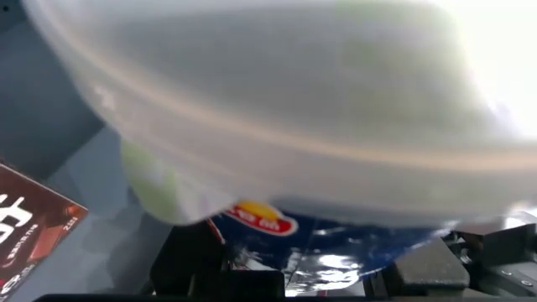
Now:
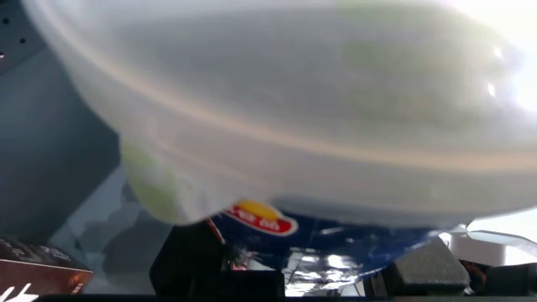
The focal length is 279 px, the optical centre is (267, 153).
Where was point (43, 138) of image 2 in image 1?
[44, 87]
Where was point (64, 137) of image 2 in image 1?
[64, 87]
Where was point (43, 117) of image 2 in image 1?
[45, 67]
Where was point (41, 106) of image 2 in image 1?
[43, 58]
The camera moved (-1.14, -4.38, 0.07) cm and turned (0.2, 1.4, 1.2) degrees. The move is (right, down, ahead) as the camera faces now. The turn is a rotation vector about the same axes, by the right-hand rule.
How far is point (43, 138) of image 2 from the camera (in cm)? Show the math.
Same point in image 1: (44, 87)
Lens distortion: small
With the camera's turn undone = (44, 87) rotated by (-0.2, -1.4, -1.2) degrees = (31, 92)
Disparity in y = 92 - 138 = -46 px
Pixels from centre = 92 - 153 = -61 px
Depth = (focal length * move down - pixels from centre * move ahead) / disparity = (279 * (-4.38) - (-61) * 0.07) / (-46) = (-1222.02 - (-4.27)) / (-46) = -1217.75 / (-46) = 26.5 cm
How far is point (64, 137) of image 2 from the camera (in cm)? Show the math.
Same point in image 1: (64, 87)
Lens distortion: small
With the camera's turn undone = (64, 87) rotated by (-0.2, -1.4, -1.2) degrees = (52, 91)
Disparity in y = 91 - 137 = -46 px
Pixels from centre = 91 - 153 = -62 px
Depth = (focal length * move down - pixels from centre * move ahead) / disparity = (279 * (-4.38) - (-62) * 0.07) / (-46) = (-1222.02 - (-4.34)) / (-46) = -1217.68 / (-46) = 26.5 cm
